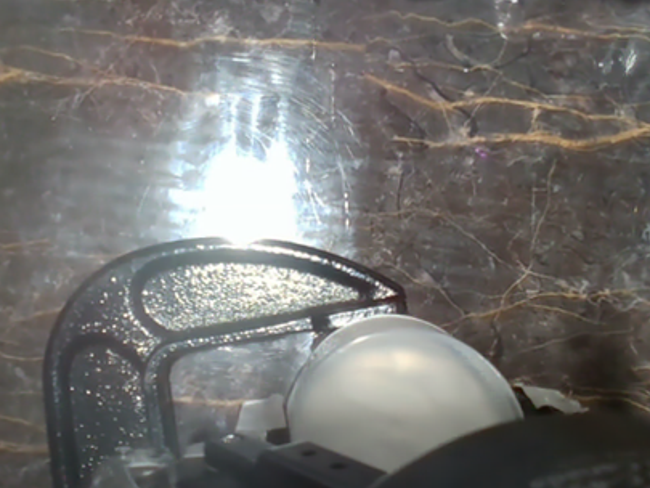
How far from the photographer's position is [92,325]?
267mm

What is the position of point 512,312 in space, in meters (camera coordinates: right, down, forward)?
(0.075, 0.027, 0.297)

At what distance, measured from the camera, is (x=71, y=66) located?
0.951 ft

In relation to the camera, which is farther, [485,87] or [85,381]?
[485,87]

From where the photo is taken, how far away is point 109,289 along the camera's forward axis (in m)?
0.27

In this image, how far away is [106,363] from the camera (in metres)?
0.27

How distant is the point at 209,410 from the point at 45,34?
166mm

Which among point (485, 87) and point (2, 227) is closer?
point (2, 227)

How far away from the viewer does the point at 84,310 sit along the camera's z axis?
26.7 cm

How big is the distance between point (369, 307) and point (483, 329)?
0.05m

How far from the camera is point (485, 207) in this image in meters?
0.30

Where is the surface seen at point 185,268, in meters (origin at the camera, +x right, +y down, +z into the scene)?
(-0.053, 0.009, 0.271)

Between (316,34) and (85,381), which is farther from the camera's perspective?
(316,34)

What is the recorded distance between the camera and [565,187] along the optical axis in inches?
11.93

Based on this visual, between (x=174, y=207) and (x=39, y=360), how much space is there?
0.08m

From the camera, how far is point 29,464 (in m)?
0.28

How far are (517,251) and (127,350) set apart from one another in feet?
0.52

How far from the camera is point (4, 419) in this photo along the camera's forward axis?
277 millimetres

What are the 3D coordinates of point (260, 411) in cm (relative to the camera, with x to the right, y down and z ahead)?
(-2.5, 6.5, 28.2)

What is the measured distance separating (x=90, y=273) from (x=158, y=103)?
0.07 metres

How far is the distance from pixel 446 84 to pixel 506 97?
0.03 m
